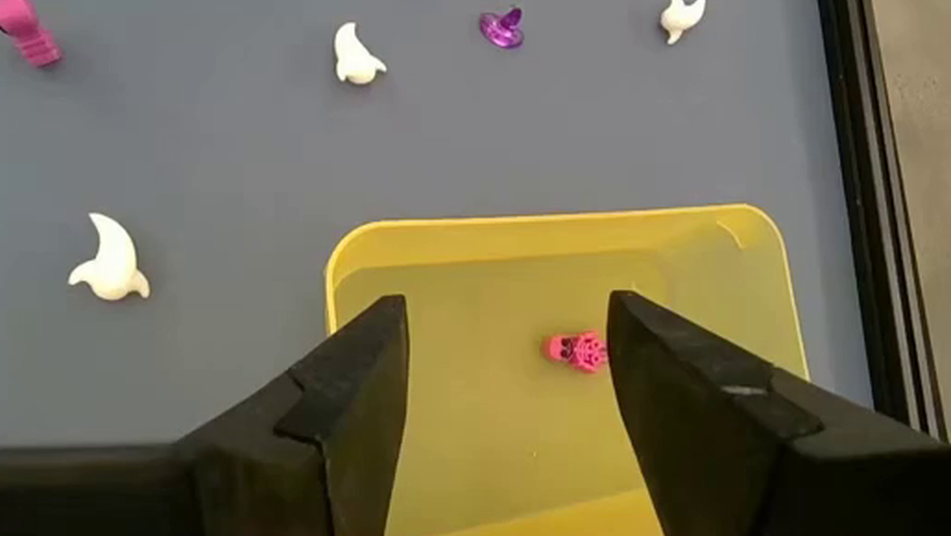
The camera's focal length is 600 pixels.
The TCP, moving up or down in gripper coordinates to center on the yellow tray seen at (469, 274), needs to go 6 centimeters down.
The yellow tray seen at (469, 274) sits 16 centimeters from the gripper's fingertips.
